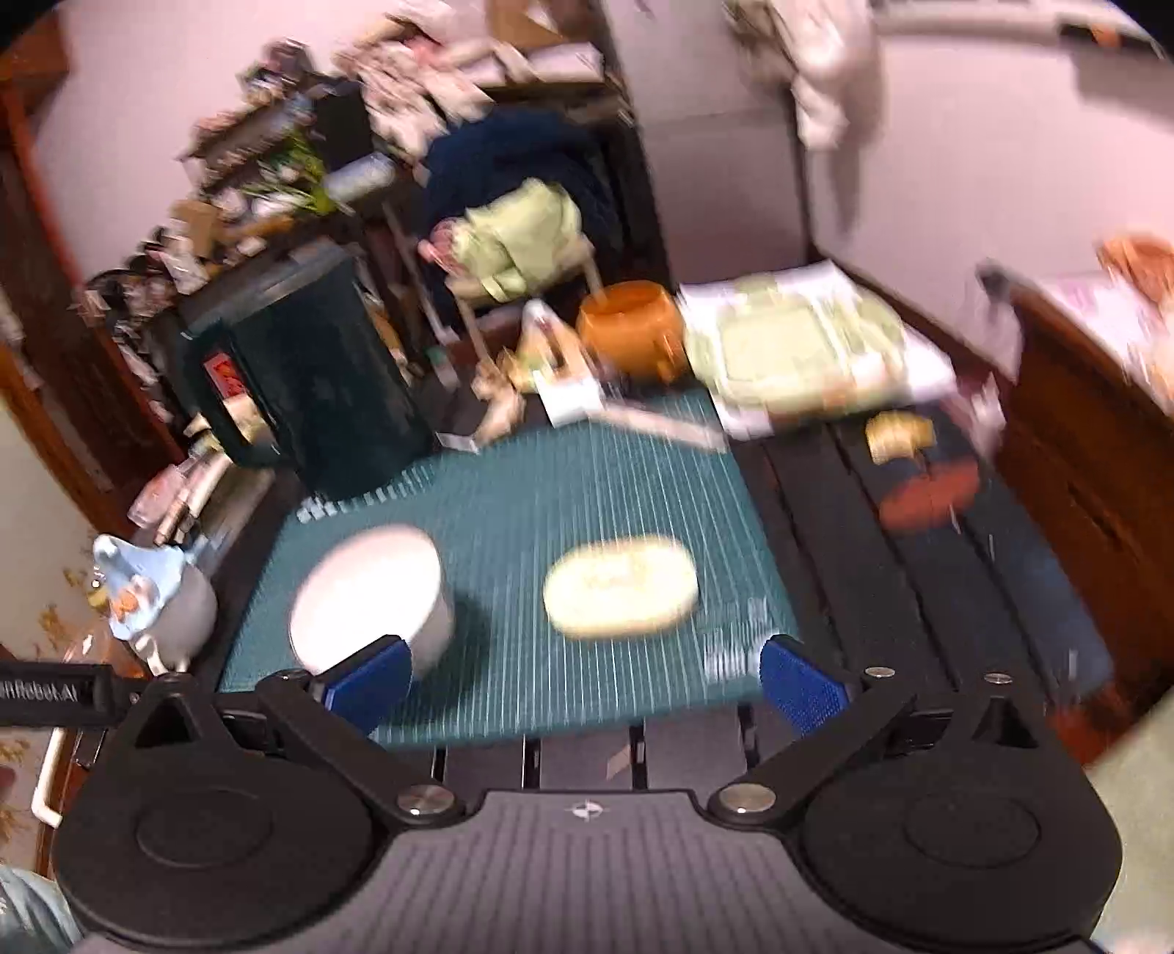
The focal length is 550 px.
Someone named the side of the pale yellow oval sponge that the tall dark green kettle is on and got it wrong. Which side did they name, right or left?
Right.
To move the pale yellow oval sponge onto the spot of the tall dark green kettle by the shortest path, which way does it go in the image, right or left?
Left.
